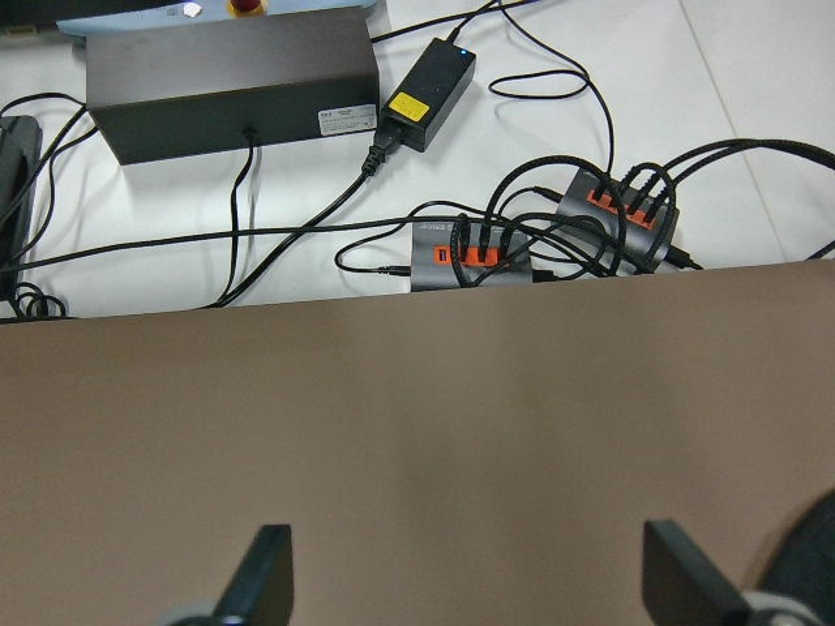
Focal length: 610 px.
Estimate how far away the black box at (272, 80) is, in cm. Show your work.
Real size ≈ 20.8 cm
Opposite edges: (87, 102), (377, 68)
Size in pixels = √((377 − 87)² + (102 − 68)²) = 292 px
Distance from the camera = focal length × real size / size in pixels = 610 × 20.8 / 292 = 43.5 cm
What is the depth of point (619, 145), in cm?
53.8
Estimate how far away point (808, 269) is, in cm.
42.1
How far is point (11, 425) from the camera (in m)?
0.33
